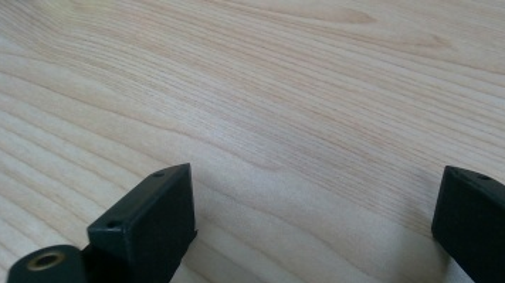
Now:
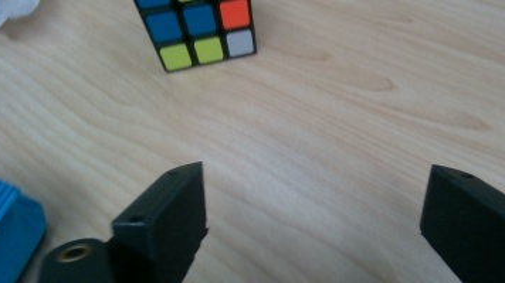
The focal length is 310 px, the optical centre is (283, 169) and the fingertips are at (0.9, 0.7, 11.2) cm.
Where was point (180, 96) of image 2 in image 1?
[48, 20]
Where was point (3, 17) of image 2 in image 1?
out of view
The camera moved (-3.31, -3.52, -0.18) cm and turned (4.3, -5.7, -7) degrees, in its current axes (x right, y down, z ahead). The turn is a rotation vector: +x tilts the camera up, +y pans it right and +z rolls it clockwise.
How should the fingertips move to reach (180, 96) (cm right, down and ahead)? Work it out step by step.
Same point in image 1: (48, 20)
Lens distortion: small
Without the rotation = (48, 20) rotated by (-4.3, 5.7, 7) degrees = (116, 33)
Shift in x = 116 - 180 = -64 px
Pixels from centre = 116 - 283 = -167 px
Depth = (focal length * move right - pixels from centre * move ahead) / shift = (310 * (-3.31) - (-167) * (-0.18)) / (-64) = (-1026.1 - 30.06) / (-64) = -1056.16 / (-64) = 16.5 cm
Right of the camera = (x - centre x) * depth / focal length = (180 - 283) * 16.5 / 310 = -5.5 cm
Down from the camera = (y - centre y) * depth / focal length = (96 - 169) * 16.5 / 310 = -3.9 cm
From the fingertips = (right, down, depth) - fingertips = (-5.5, -3.9, 16.5) - (0.9, 0.7, 11.2) = (-6.4, -4.6, 5.3) cm
Between the fingers? no
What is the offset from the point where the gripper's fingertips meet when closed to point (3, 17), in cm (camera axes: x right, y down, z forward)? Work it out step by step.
Same point in image 1: out of view, so can't triangulate
Depth by eye ~ 20.2 cm
Right of the camera ~ -18.4 cm
Down from the camera ~ -10.0 cm
From the fingertips = (right, down, depth) - fingertips = (-18.4, -10.0, 20.2) - (0.9, 0.7, 11.2) = (-19.3, -10.7, 9.0) cm
Between the fingers? no
